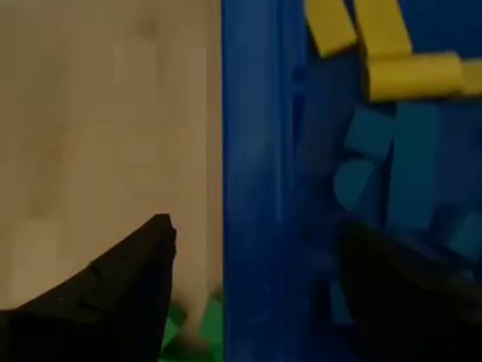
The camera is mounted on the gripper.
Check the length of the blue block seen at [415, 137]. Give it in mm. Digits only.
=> 88
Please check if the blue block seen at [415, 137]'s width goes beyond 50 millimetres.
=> no
